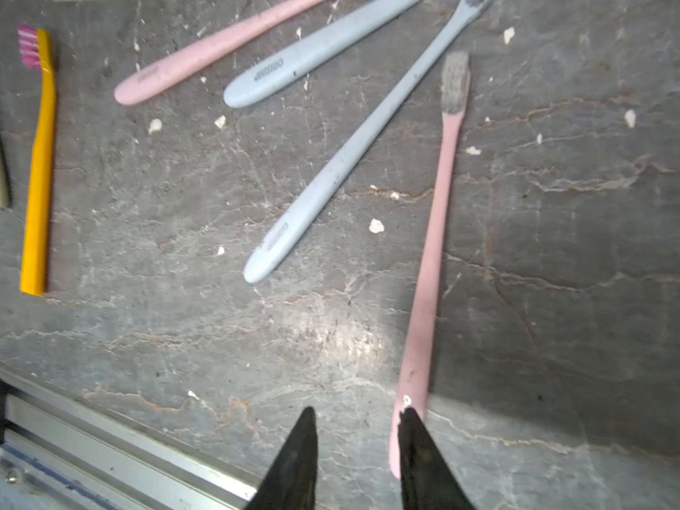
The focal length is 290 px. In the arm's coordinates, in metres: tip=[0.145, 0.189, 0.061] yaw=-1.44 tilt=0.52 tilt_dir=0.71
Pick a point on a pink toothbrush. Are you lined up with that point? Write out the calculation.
Pink toothbrush: pixel (413, 380)
Going straight down, the gripper lands at: (396, 358)
Error right in the picture ≈ 0.009 m
Error up in the picture ≈ -0.008 m
Picture right, in the arm's axes = (cos(yaw), sin(yaw)) = (cos(-1.44), sin(-1.44)) = (0.130, -0.991)
Picture up, in the arm's axes = (-sin(yaw), cos(yaw)) = (0.991, 0.130)
Move = error right × picture right + error up × picture up = 0.009 × (0.130, -0.991) + (-0.008) × (0.991, 0.130) = (-0.007, -0.010) m
New position = tip + move = (0.145, 0.189) + (-0.007, -0.010) = (0.138, 0.179) m
Length of the move = √((-0.007)² + (-0.010)²) = 0.012 m
Lined up (within 0.02 m)? 0.012 < 0.02, so yes
